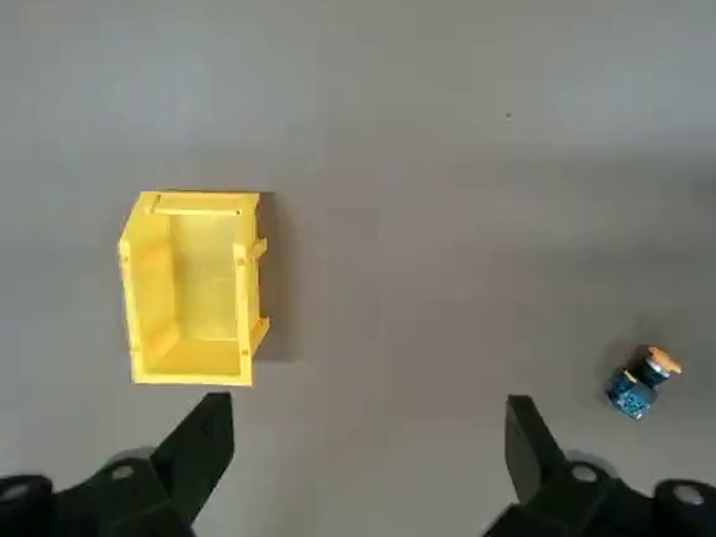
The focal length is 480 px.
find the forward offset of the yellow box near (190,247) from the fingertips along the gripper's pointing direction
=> Roughly 0.345 m ahead of the tips.
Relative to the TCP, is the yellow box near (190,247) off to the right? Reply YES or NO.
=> NO
